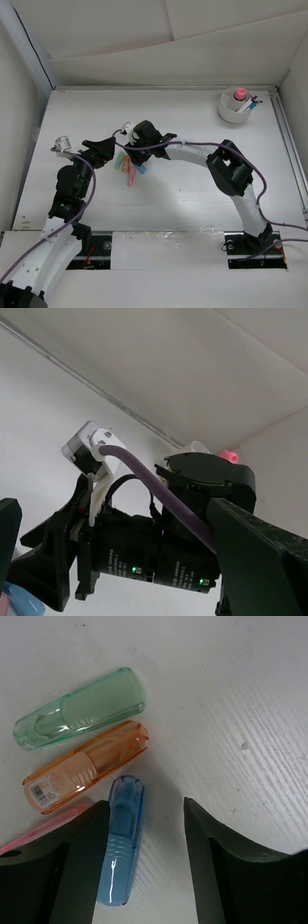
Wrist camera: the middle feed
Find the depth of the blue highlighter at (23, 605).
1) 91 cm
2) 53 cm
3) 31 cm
3
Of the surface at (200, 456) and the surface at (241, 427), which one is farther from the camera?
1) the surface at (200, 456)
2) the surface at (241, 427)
2
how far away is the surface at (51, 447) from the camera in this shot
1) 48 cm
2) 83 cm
1
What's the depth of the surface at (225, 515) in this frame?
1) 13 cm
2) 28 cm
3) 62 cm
1
